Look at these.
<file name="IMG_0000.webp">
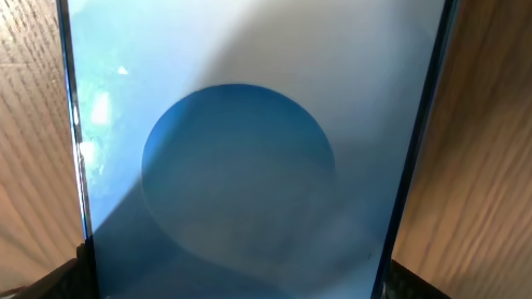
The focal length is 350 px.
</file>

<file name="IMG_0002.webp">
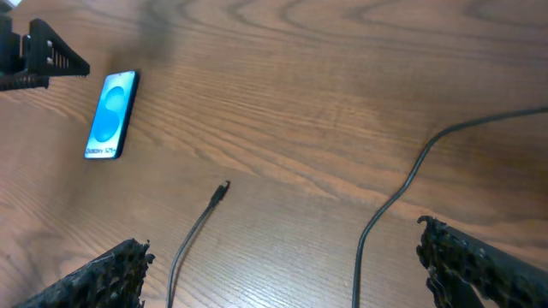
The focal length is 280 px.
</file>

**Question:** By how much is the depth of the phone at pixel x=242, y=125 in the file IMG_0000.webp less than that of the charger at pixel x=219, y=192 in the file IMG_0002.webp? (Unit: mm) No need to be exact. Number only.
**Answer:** 279

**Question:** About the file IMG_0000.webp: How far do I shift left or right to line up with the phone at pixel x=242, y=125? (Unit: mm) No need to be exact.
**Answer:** right: 3

